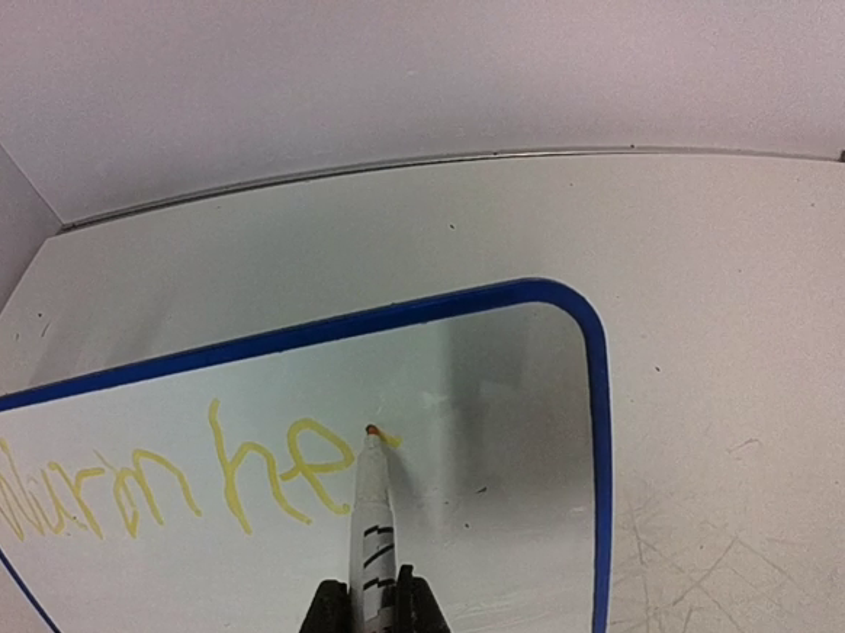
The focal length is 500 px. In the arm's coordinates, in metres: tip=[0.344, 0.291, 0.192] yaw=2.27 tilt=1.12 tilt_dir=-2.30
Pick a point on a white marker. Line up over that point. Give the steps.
White marker: pixel (375, 530)
Going straight down, the gripper lands at: (446, 629)
Error right in the image ≈ -0.001 m
Error up in the image ≈ 0.015 m
Image right, in the arm's axes = (cos(yaw), sin(yaw)) = (cos(2.27), sin(2.27)) = (-0.644, 0.765)
Image up, in the arm's axes = (-sin(yaw), cos(yaw)) = (-0.765, -0.644)
Move = error right * image right + error up * image up = -0.001 * (-0.644, 0.765) + 0.015 * (-0.765, -0.644) = (-0.011, -0.010) m
Goal = tip + move = (0.344, 0.291) + (-0.011, -0.010) = (0.333, 0.281) m
Distance to move = sqrt((-0.011)^2 + (-0.010)^2) = 0.015 m
Lined up before the move (within 0.02 m)? 0.015 < 0.02, so yes
